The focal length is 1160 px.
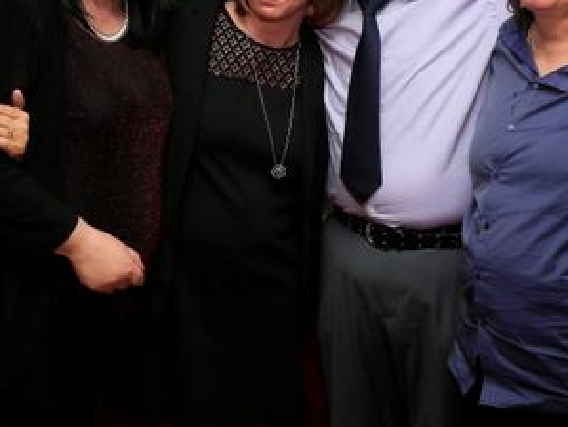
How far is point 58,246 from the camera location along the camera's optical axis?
2.08 meters

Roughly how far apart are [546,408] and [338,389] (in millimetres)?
469

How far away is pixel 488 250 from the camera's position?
2.20 metres

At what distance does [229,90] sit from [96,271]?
0.49 metres

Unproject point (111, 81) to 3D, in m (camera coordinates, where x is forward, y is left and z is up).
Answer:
(2.20, 0.33, 0.25)

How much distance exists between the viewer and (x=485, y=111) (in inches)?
89.8

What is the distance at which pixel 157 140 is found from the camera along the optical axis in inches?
90.9

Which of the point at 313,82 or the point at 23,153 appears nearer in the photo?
the point at 23,153

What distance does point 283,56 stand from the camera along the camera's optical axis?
244cm

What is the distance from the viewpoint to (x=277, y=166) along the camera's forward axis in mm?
2396

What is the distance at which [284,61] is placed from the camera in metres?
2.44

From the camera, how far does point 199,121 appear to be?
7.71 ft

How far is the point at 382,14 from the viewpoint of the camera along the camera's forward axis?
2431 mm

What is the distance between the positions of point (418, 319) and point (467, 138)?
38 centimetres

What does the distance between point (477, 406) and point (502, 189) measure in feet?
1.54

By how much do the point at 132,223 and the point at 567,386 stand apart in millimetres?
884

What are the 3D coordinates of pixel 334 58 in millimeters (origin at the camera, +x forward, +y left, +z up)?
(2510, -110, 337)

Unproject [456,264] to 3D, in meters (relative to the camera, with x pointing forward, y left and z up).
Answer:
(2.40, -0.35, -0.10)

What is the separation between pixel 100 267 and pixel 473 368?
30.3 inches
